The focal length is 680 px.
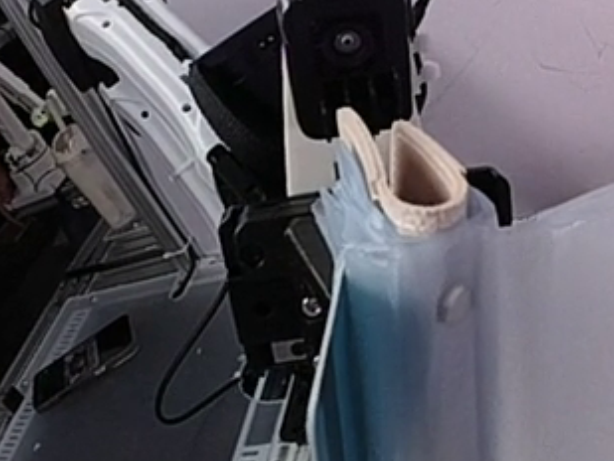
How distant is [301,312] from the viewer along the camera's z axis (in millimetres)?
230

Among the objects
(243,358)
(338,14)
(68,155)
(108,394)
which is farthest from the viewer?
(68,155)

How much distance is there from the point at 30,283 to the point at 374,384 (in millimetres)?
3140

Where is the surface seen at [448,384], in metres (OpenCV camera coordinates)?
(0.023, 0.026, 0.109)

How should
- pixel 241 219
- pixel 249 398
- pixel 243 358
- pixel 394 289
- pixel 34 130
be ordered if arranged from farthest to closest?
pixel 34 130 → pixel 243 358 → pixel 249 398 → pixel 241 219 → pixel 394 289

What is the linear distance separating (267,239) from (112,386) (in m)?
0.623

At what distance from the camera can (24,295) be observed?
9.524 feet

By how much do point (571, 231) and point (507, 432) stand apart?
38 mm

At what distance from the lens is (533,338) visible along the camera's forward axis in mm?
111

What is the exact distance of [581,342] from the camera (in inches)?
4.46

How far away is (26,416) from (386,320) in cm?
82.4

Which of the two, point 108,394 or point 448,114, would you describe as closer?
point 448,114

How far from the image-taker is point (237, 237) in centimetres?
21.8

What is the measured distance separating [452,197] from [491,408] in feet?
0.123

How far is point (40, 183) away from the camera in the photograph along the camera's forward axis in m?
1.350

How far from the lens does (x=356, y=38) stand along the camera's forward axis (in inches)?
7.37

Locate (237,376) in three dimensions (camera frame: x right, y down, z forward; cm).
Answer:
(-7.2, 15.1, 68.8)

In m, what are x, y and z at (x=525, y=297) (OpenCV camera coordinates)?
(0.037, 0.011, 0.109)

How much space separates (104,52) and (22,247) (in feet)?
10.524

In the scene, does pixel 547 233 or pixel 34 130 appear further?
pixel 34 130

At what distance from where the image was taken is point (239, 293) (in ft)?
0.753

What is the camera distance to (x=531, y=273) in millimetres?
109

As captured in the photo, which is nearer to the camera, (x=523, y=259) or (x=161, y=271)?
(x=523, y=259)
